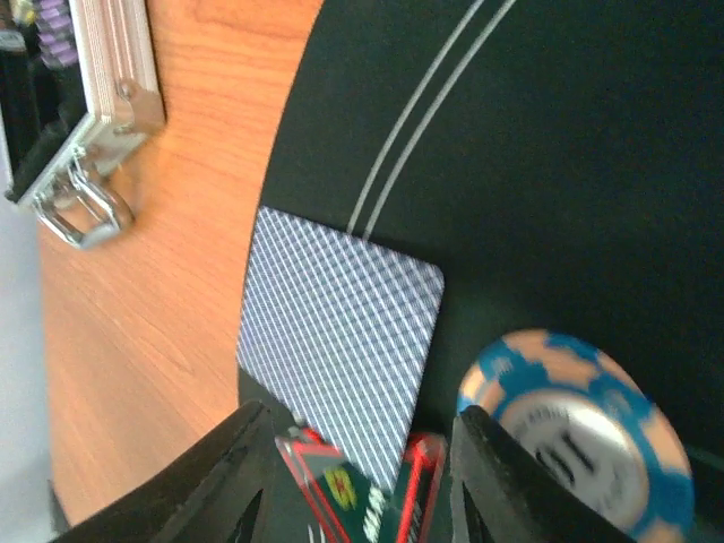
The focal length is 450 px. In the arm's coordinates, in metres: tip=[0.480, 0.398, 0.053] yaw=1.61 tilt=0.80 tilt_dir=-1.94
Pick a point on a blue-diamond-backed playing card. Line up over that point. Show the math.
Blue-diamond-backed playing card: at (341, 308)
Going straight down, the gripper lands at: (444, 387)
Gap right in the picture: about -0.034 m
Gap up in the picture: about 0.016 m
Picture right, in the arm's axes = (cos(yaw), sin(yaw)) = (cos(1.61), sin(1.61)) = (-0.039, 0.999)
Picture up, in the arm's axes = (-sin(yaw), cos(yaw)) = (-0.999, -0.039)
Move = gap right * picture right + gap up * picture up = -0.034 * (-0.039, 0.999) + 0.016 * (-0.999, -0.039) = (-0.015, -0.035) m
Goal = tip + move = (0.480, 0.398) + (-0.015, -0.035) = (0.465, 0.363) m
Length of the move = sqrt((-0.015)^2 + (-0.035)^2) = 0.038 m
Lined up before moving (within 0.02 m)? 0.038 >= 0.02, so no
